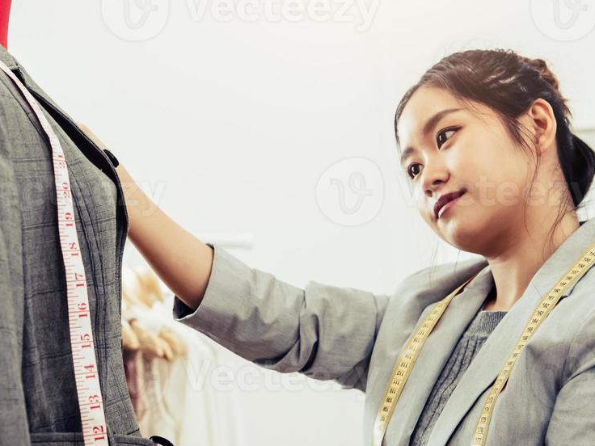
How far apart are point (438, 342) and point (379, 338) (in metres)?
0.13

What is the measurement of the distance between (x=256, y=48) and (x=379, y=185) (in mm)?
680

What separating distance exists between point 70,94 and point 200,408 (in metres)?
1.25

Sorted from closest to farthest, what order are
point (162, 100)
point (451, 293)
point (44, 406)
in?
1. point (44, 406)
2. point (451, 293)
3. point (162, 100)

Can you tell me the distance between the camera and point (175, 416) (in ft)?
5.76

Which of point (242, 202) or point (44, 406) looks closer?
point (44, 406)

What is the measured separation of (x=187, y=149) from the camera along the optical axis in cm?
289

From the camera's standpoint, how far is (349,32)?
10.8 feet

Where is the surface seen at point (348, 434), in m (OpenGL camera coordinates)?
(0.17, -0.74, -3.15)

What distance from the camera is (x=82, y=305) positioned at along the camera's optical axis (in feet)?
3.00

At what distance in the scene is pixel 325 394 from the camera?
310 centimetres

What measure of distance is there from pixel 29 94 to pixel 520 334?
81 centimetres

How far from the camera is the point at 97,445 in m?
0.91

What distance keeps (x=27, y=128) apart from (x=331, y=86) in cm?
234

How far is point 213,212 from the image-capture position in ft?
9.60

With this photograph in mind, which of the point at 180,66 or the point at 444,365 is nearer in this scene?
the point at 444,365

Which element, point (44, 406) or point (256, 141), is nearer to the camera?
point (44, 406)

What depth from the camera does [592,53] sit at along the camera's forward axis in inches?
124

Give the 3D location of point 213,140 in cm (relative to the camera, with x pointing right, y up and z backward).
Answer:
(-28, 27, -294)

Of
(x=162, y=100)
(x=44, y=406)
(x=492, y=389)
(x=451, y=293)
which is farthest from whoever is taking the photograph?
(x=162, y=100)

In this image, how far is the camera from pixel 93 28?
2708mm

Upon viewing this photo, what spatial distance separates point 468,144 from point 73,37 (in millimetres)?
1606

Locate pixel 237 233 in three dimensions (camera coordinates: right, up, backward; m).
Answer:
(-0.20, -0.03, -2.99)
